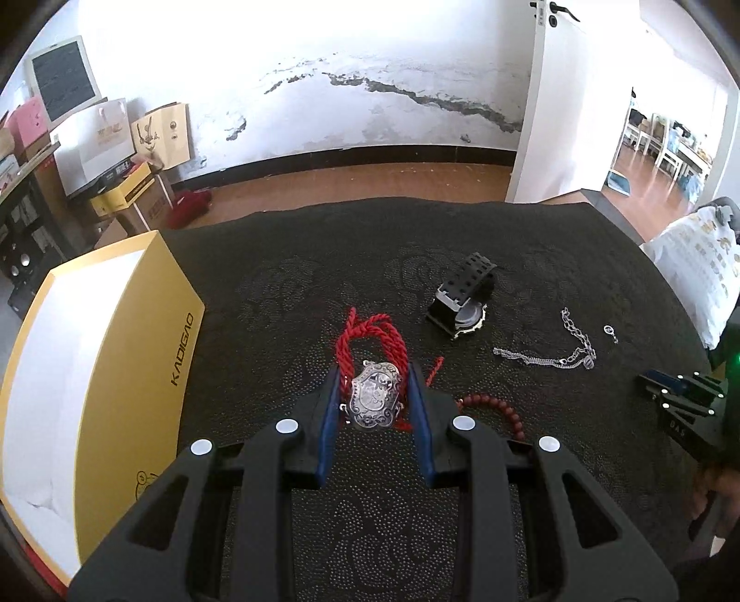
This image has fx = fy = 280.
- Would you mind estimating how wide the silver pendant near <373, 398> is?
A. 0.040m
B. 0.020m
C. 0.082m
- B.
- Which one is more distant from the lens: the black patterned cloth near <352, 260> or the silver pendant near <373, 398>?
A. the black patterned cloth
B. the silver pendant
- A.
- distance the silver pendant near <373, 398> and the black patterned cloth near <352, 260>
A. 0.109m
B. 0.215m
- B.
